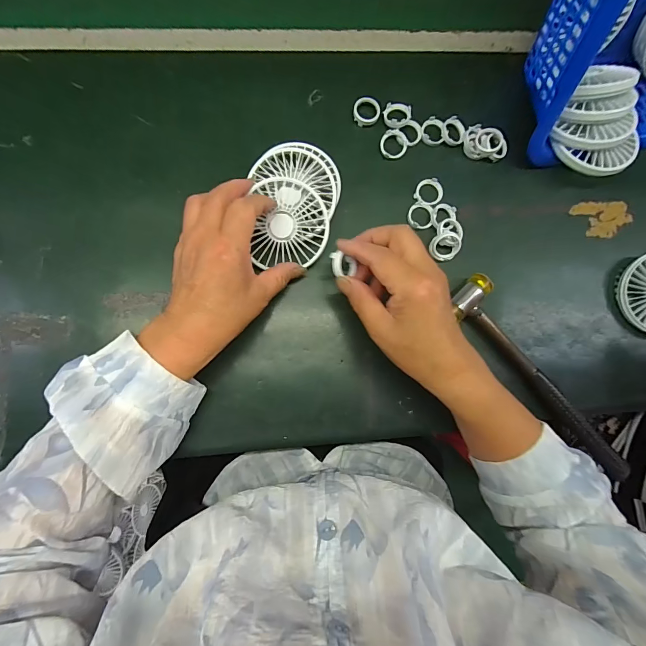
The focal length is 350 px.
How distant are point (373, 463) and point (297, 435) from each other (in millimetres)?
120

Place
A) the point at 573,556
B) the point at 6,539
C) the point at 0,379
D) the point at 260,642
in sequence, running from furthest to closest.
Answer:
the point at 0,379, the point at 573,556, the point at 6,539, the point at 260,642

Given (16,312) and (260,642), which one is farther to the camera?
(16,312)

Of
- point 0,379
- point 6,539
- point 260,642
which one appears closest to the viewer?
point 260,642

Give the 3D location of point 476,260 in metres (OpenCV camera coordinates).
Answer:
(0.160, -0.065, 0.368)

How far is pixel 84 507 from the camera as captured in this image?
9.97 inches

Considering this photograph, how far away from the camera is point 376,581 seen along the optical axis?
0.22 m

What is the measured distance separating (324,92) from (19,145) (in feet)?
1.02

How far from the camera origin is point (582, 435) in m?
0.34

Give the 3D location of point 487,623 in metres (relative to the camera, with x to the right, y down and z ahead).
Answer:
(0.091, 0.166, 0.194)

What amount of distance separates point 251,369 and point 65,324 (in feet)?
0.59

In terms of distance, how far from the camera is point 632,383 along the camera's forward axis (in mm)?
373

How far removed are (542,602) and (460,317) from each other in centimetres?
21.8

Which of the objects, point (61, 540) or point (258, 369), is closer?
point (61, 540)

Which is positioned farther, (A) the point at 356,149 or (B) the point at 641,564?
(A) the point at 356,149

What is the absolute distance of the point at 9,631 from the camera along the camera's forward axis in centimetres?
18.5

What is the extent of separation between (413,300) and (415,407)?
0.455 ft

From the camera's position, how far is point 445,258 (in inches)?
14.17

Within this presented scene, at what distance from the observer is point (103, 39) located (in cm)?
36.0

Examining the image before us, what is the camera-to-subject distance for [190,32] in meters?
0.38

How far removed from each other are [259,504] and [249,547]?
5.2 centimetres

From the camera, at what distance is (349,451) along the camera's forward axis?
1.339ft

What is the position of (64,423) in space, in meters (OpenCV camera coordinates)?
(-0.183, 0.071, 0.249)
